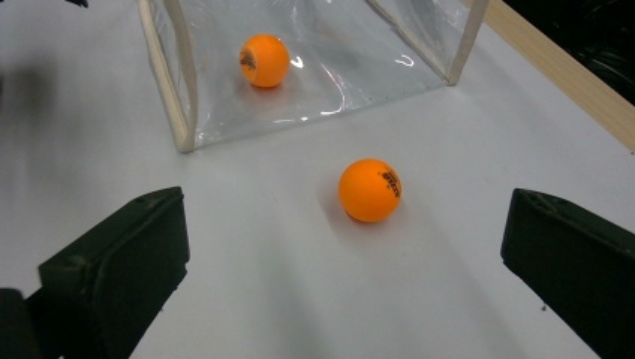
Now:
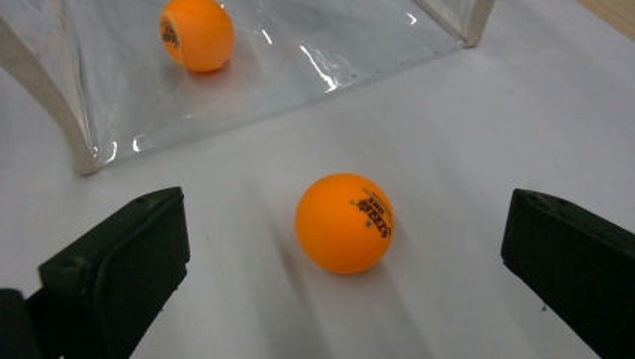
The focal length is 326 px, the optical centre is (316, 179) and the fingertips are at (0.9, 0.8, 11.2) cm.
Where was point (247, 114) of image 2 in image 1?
[296, 120]
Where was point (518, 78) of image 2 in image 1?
[484, 110]
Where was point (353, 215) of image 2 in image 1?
[378, 180]
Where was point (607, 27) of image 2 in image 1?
[545, 80]
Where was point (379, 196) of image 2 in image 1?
[394, 172]
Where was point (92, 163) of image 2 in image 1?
[193, 144]
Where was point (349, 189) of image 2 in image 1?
[376, 166]
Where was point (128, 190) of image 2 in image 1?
[216, 165]
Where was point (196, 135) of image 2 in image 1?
[261, 131]
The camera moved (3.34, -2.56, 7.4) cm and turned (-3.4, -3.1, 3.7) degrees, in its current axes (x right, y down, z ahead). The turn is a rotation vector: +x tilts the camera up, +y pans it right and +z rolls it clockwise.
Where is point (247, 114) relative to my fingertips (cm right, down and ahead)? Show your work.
Same point in image 1: (296, 120)
Lens distortion: small
With the camera's turn undone = (296, 120) rotated by (3.4, 3.1, -3.7) degrees = (309, 101)
Parallax in x = 309 - 247 = 62 px
Pixels from centre = 309 - 316 = -7 px
Depth = (focal length · move right - pixels from centre · move ahead) / parallax = (326 · 3.34 - (-7) · 7.4) / 62 = (1088.84 - (-51.8)) / 62 = 1140.64 / 62 = 18.4 cm
Right of the camera = (x - centre x) · depth / focal length = (247 - 316) · 18.4 / 326 = -3.9 cm
Down from the camera = (y - centre y) · depth / focal length = (114 - 179) · 18.4 / 326 = -3.7 cm
Offset = (right, down, depth) - fingertips = (-3.9, -3.7, 18.4) - (0.9, 0.8, 11.2) = (-4.8, -4.5, 7.2) cm
Would closing now pinch that exact spot? no
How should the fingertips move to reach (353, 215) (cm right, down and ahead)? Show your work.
Same point in image 1: (378, 180)
Lens distortion: small
With the camera's turn undone = (378, 180) rotated by (3.4, 3.1, -3.7) degrees = (396, 156)
Parallax in y = 156 - 215 = -59 px
Pixels from centre = 156 - 179 = -23 px
Depth = (focal length · move down - pixels from centre · move ahead) / parallax = (326 · (-2.56) - (-23) · 7.4) / (-59) = (-834.56 - (-170.2)) / (-59) = -664.36 / (-59) = 11.3 cm
Right of the camera = (x - centre x) · depth / focal length = (353 - 316) · 11.3 / 326 = 1.3 cm
Down from the camera = (y - centre y) · depth / focal length = (215 - 179) · 11.3 / 326 = 1.2 cm
Offset = (right, down, depth) - fingertips = (1.3, 1.2, 11.3) - (0.9, 0.8, 11.2) = (0.4, 0.4, 0.1) cm
Would closing now pinch that exact spot? yes
